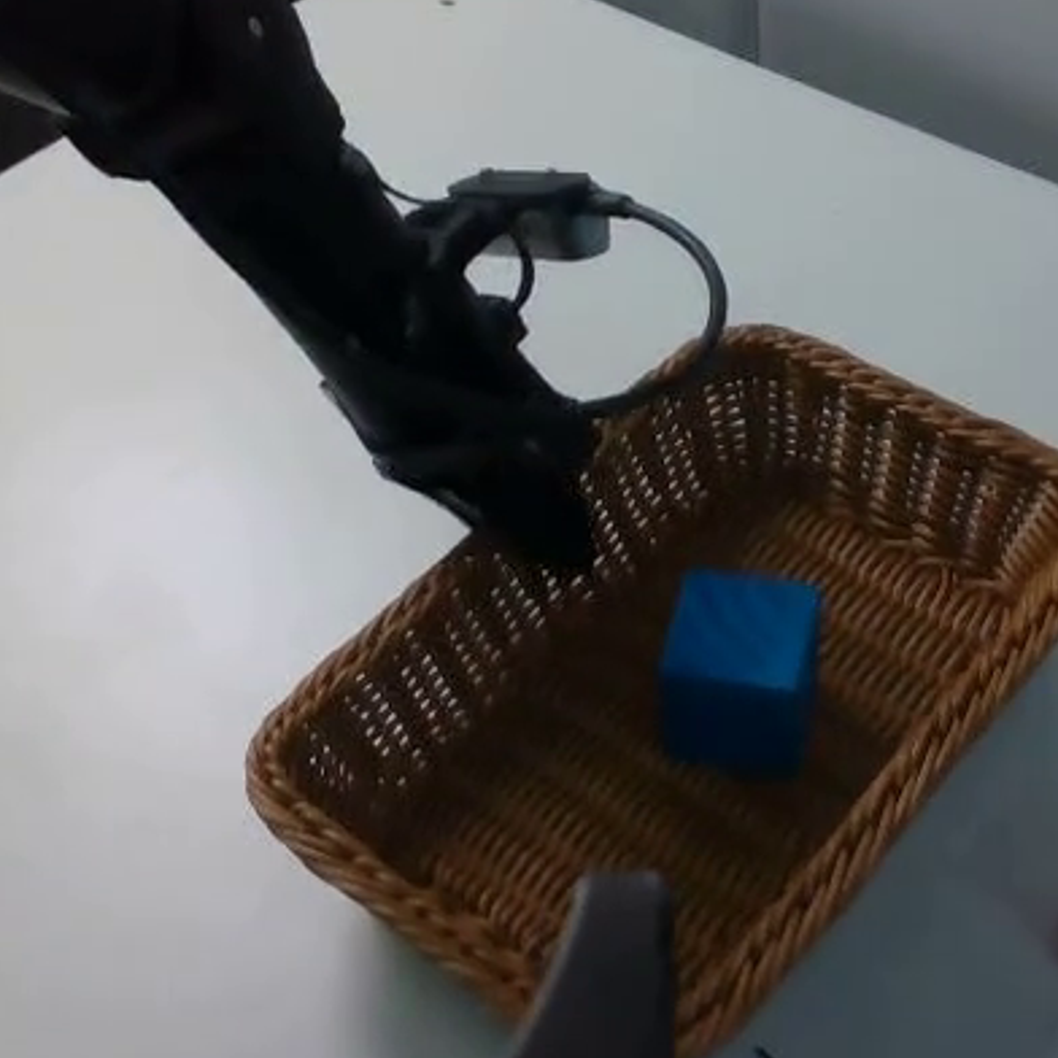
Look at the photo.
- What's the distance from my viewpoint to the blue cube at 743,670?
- Roughly 0.563 m.
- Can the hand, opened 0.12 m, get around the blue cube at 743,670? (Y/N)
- Y.
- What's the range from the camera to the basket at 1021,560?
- Roughly 0.630 m.
